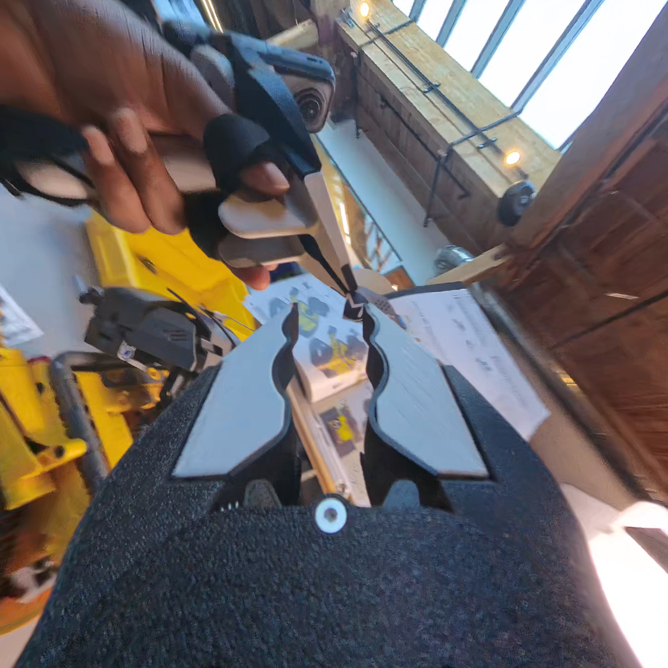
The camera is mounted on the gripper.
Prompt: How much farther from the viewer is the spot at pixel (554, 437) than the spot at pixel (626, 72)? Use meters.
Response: 1.76 m

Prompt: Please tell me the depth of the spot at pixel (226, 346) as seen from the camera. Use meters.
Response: 0.16 m

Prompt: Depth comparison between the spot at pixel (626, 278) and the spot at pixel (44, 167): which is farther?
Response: the spot at pixel (626, 278)

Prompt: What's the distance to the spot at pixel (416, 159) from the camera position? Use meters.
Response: 4.59 m

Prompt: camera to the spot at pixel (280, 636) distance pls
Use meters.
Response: 0.04 m

